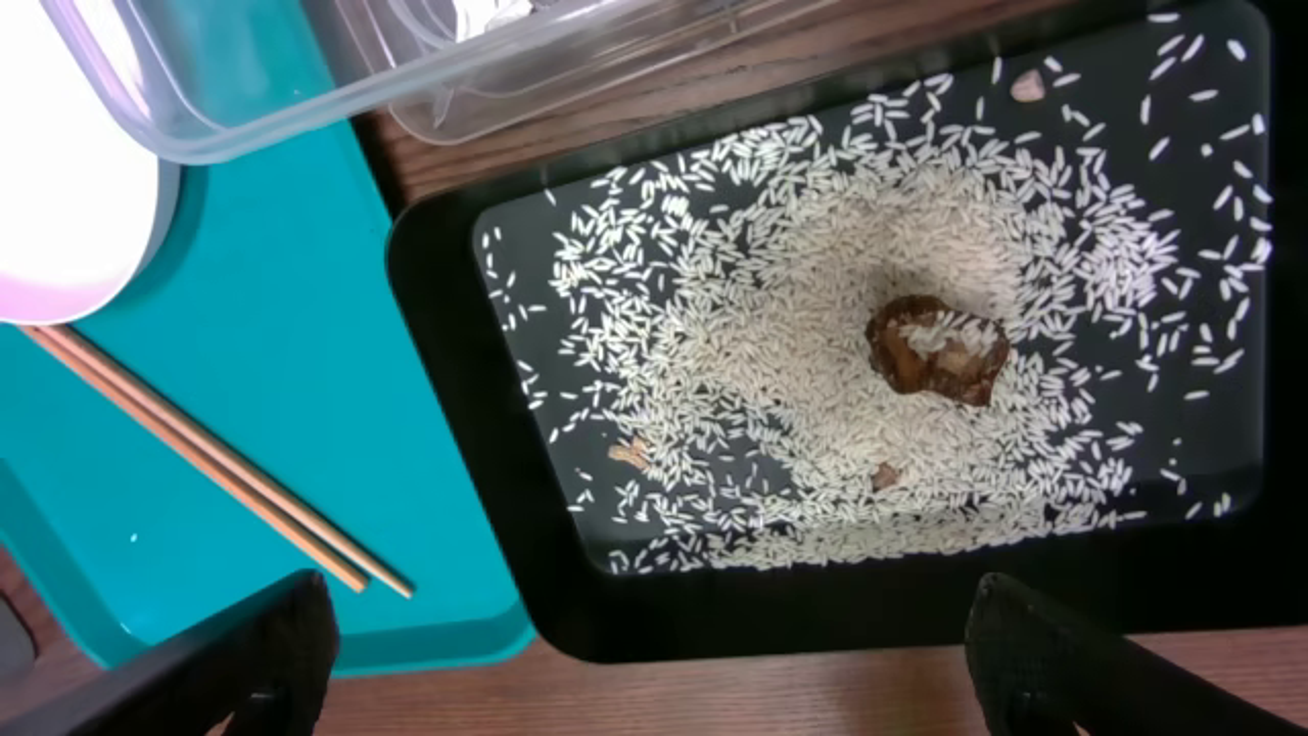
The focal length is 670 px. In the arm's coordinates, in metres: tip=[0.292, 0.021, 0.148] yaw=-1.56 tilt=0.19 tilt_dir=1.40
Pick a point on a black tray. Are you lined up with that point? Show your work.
Black tray: at (1165, 579)
Where the gripper would land: (733, 301)
Offset right in the image ≈ 0.152 m
Offset up in the image ≈ -0.083 m
Image right, in the arm's axes = (cos(yaw), sin(yaw)) = (cos(-1.56), sin(-1.56)) = (0.011, -1.000)
Image up, in the arm's axes = (-sin(yaw), cos(yaw)) = (1.000, 0.011)
Move = offset right · image right + offset up · image up = 0.152 · (0.011, -1.000) + (-0.083) · (1.000, 0.011) = (-0.081, -0.153) m
Target = tip + move = (0.292, 0.021) + (-0.081, -0.153) = (0.211, -0.132) m
Distance to move = √((-0.081)² + (-0.153)²) = 0.173 m
Lined up (within 0.02 m)? 0.173 ≥ 0.02, so no
